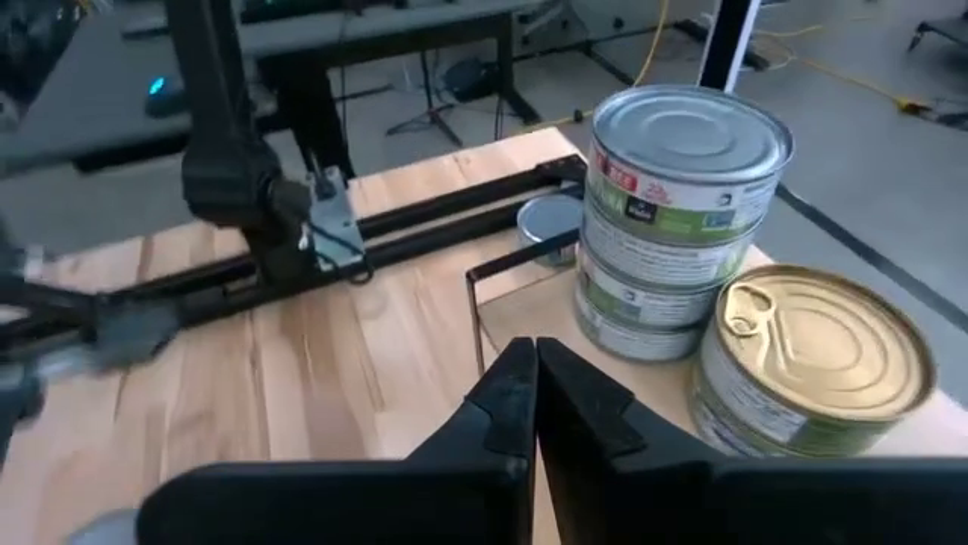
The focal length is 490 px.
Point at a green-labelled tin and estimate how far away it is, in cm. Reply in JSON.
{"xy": [690, 153], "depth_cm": 20.5}
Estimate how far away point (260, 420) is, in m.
0.429
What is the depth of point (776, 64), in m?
2.829
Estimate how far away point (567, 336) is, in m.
0.300
